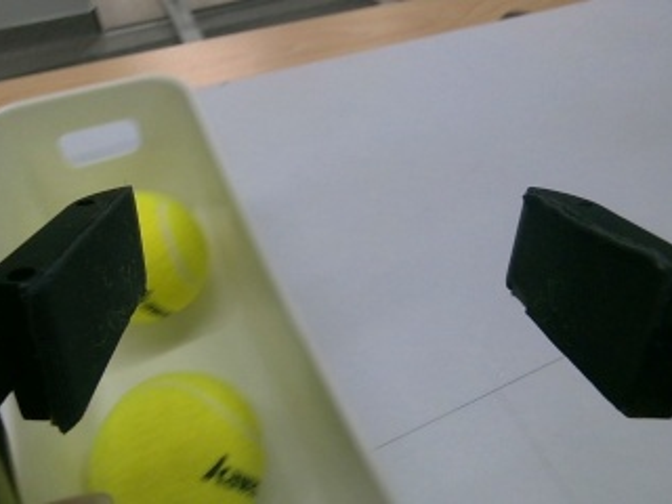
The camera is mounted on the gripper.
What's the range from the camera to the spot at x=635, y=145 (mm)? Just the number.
375
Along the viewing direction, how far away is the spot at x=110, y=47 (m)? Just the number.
1.527
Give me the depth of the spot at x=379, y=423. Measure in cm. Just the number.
22.9
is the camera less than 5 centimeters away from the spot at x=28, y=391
no
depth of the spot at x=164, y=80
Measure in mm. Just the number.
221
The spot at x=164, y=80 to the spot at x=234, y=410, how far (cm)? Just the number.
16.1
